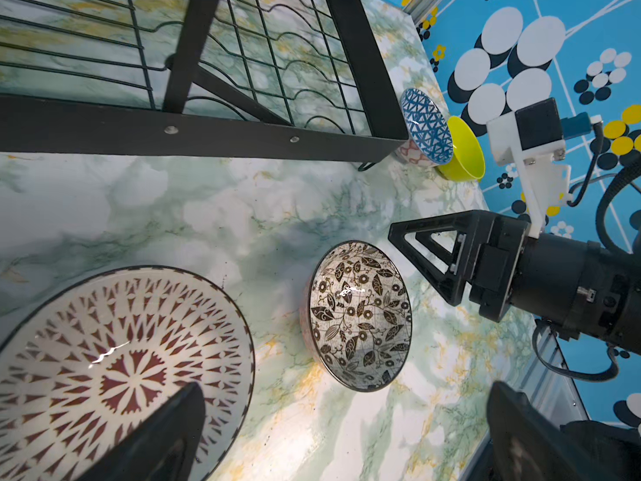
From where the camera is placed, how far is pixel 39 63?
0.22 m

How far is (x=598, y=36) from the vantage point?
45.0 centimetres

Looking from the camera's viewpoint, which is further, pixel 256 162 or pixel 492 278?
pixel 256 162

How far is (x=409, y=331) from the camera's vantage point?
0.896 ft

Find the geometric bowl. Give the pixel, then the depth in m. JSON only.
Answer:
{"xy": [89, 370], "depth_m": 0.183}

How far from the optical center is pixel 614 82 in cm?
44.5

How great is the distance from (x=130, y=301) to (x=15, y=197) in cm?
9.6

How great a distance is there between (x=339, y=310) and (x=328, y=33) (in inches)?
14.40

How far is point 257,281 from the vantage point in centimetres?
26.7

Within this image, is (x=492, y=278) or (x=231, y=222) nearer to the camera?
(x=492, y=278)

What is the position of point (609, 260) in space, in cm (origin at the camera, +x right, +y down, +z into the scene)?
(18.1, 1.2, 17.0)

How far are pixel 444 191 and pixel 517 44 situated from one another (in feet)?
1.07

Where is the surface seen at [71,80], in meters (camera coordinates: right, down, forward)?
(-0.185, -0.112, 0.228)

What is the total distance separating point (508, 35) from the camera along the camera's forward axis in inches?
21.55

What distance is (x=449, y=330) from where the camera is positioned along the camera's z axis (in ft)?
1.31

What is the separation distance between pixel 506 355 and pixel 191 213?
508 millimetres

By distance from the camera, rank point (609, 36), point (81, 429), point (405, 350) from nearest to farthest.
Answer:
point (81, 429) < point (405, 350) < point (609, 36)

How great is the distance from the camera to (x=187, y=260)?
0.24 metres
